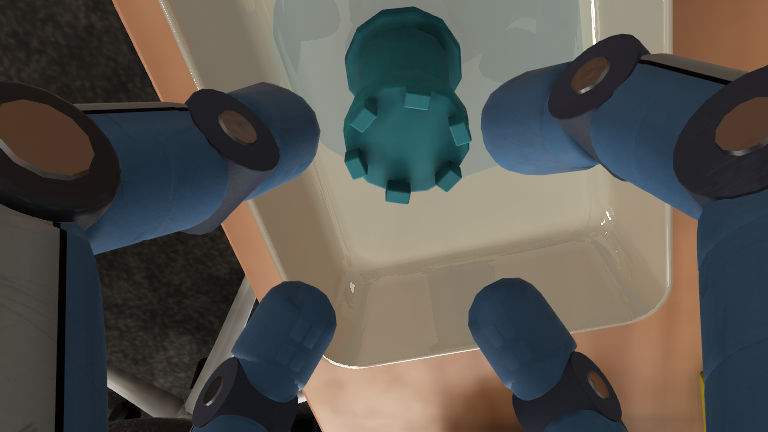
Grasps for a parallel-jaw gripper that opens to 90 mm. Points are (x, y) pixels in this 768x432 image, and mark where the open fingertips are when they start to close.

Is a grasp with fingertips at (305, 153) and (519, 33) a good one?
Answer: Yes

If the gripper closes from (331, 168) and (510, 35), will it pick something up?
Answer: Yes

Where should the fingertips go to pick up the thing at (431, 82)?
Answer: [[308, 101], [500, 90]]

